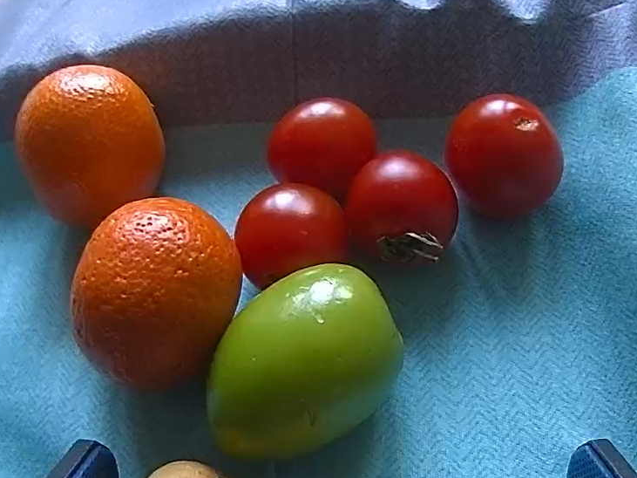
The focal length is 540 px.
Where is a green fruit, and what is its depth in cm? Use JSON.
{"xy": [305, 359], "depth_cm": 9.7}
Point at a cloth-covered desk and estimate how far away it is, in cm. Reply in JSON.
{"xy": [610, 355], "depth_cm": 11.5}
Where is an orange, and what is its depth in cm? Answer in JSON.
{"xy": [154, 294], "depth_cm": 9.9}
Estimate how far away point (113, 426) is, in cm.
12.0
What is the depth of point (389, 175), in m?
0.12
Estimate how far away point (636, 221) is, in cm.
11.4
